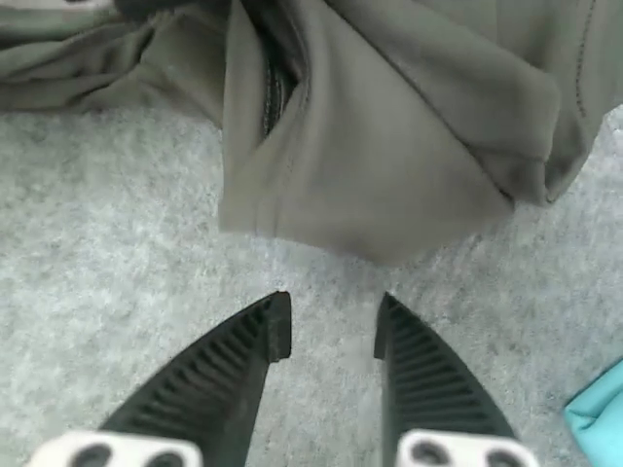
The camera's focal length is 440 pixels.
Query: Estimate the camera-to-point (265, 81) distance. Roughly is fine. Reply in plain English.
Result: Relative to the camera, point (265, 81) sits at a depth of 136 mm.
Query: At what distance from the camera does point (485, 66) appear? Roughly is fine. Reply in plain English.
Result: Point (485, 66) lies at roughly 139 mm from the camera.
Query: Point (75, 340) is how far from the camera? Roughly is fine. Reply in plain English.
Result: The range from the camera to point (75, 340) is 164 mm.
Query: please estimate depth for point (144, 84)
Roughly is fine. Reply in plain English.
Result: The z-distance from the camera to point (144, 84) is 154 mm.
